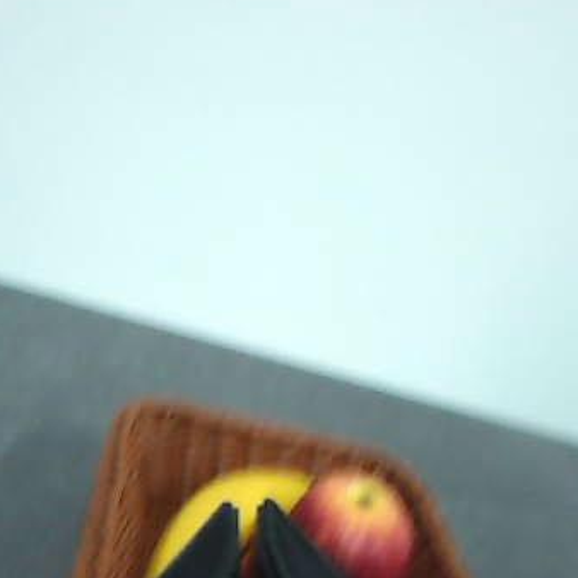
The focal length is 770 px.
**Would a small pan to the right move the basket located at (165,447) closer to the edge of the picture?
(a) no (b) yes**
b

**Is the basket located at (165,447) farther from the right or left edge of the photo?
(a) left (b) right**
b

